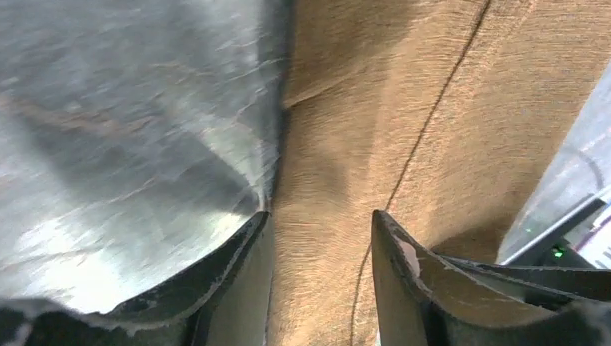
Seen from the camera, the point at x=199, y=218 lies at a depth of 14.0 cm.
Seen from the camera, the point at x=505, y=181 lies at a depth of 23.7 cm.
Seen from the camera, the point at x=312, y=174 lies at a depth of 14.3 cm.
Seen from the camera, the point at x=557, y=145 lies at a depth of 23.9 cm.
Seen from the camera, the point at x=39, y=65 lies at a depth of 8.8 cm.
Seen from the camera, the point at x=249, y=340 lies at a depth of 9.8 cm.
